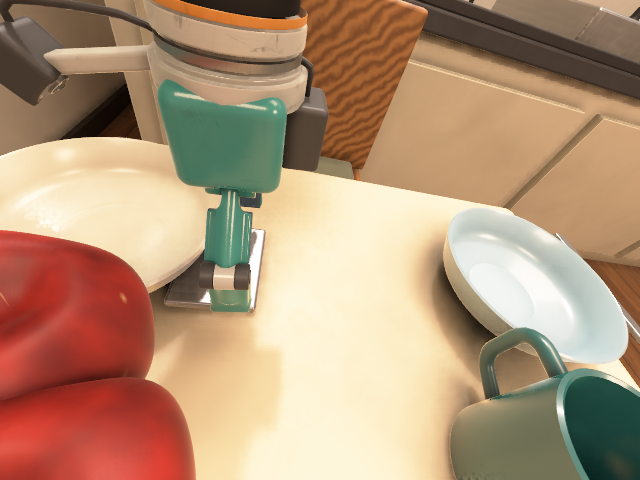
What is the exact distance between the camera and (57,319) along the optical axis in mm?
78

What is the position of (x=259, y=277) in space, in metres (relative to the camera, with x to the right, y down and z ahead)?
(-0.054, 0.034, 0.241)

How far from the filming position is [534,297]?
1.005ft

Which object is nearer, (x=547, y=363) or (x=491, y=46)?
(x=547, y=363)

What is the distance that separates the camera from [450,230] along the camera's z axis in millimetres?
279

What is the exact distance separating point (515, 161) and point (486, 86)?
15.88 inches

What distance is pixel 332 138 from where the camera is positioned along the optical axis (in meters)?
0.862

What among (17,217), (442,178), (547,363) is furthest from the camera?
(442,178)

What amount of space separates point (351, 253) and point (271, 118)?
20.2cm

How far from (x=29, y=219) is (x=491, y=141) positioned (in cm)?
132.4

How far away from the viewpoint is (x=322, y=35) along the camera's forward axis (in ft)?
2.159

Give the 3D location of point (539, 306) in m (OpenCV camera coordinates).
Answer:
(0.243, 0.074, 0.298)

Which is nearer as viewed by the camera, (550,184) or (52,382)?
(52,382)

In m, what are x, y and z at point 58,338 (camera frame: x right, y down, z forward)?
(-0.074, 0.028, 0.076)

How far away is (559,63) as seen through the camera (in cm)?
88.0

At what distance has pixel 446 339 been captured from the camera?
0.830 ft

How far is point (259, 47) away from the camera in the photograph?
0.098 m

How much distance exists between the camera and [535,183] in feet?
4.136

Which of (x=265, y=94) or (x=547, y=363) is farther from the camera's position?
(x=547, y=363)

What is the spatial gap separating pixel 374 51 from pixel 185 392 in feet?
2.642

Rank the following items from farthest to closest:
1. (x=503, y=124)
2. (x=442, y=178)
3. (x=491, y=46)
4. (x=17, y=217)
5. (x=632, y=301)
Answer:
(x=632, y=301) → (x=442, y=178) → (x=503, y=124) → (x=491, y=46) → (x=17, y=217)

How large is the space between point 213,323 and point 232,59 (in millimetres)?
181

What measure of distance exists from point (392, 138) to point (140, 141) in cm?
97.2
